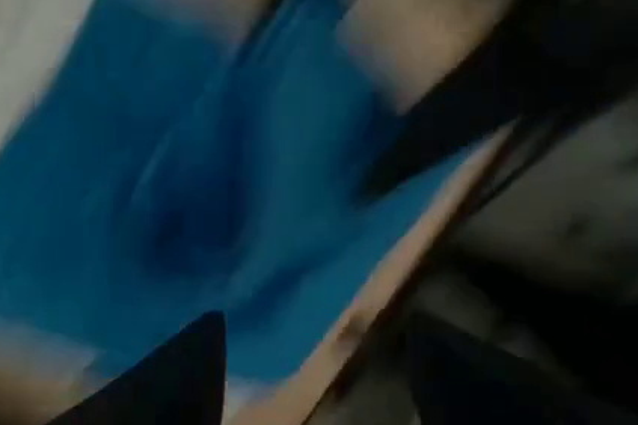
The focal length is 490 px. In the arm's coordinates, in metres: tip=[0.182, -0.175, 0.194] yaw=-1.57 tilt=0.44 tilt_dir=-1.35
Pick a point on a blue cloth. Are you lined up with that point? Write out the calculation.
Blue cloth: pixel (141, 198)
Spot straight below the gripper: (157, 202)
Offset right in the image ≈ -0.010 m
Offset up in the image ≈ 0.003 m
Image right, in the arm's axes = (cos(yaw), sin(yaw)) = (cos(-1.57), sin(-1.57)) = (0.001, -1.000)
Image up, in the arm's axes = (-sin(yaw), cos(yaw)) = (1.000, 0.001)
Move = offset right × image right + offset up × image up = -0.010 × (0.001, -1.000) + 0.003 × (1.000, 0.001) = (0.003, 0.010) m
Goal = tip + move = (0.182, -0.175) + (0.003, 0.010) = (0.185, -0.165) m
Length of the move = √(0.003² + 0.010²) = 0.010 m
Lined up (within 0.02 m)? 0.010 < 0.02, so yes
